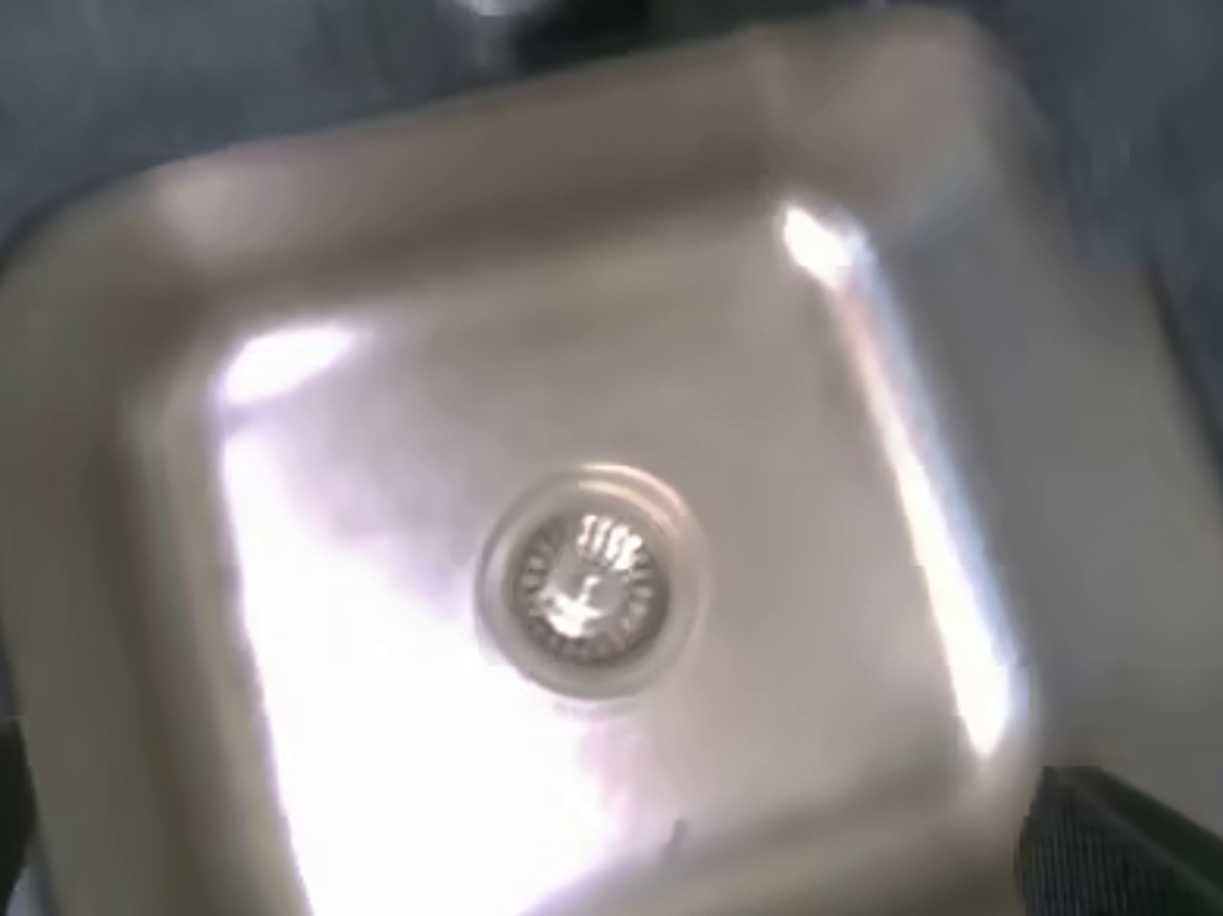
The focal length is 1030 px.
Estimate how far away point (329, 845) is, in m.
0.460
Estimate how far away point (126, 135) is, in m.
0.361
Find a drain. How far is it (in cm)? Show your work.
Pixel: (595, 551)
Edge pixels: (592, 467), (592, 695)
Apparent size = 695 - 467 = 228 px
Physical size: about 11.1 cm
Depth = focal length * physical size / apparent size = 1030 * 11.1 / 228 = 50.1 cm
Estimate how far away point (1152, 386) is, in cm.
39.5
